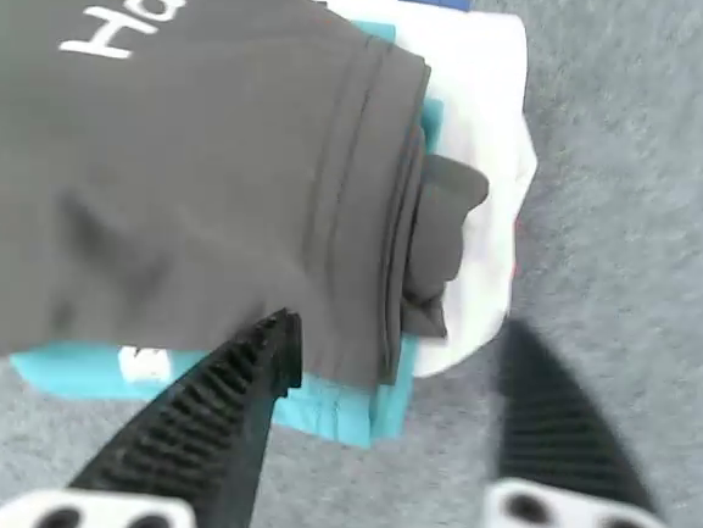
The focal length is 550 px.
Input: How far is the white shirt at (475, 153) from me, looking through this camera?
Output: Approx. 19.9 centimetres
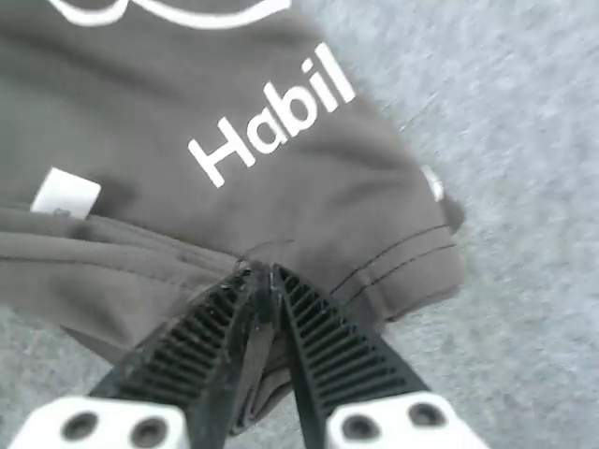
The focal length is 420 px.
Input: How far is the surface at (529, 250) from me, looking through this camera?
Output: Approx. 17.7 centimetres
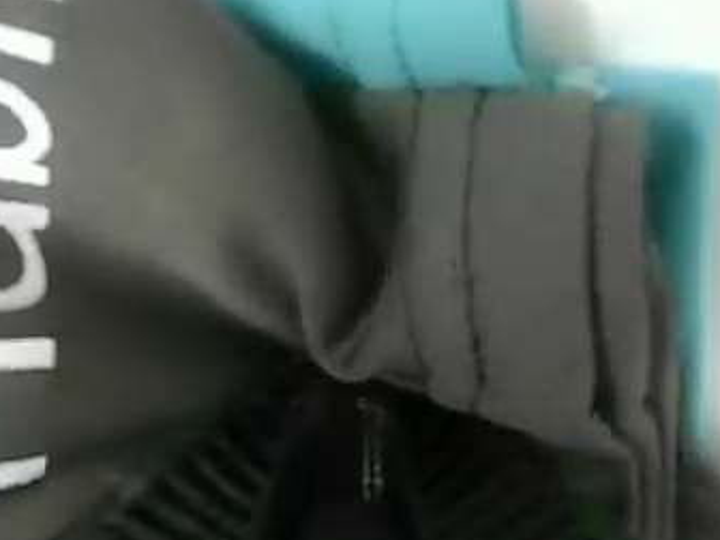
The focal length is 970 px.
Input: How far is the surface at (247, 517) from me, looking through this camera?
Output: Approx. 10.1 centimetres
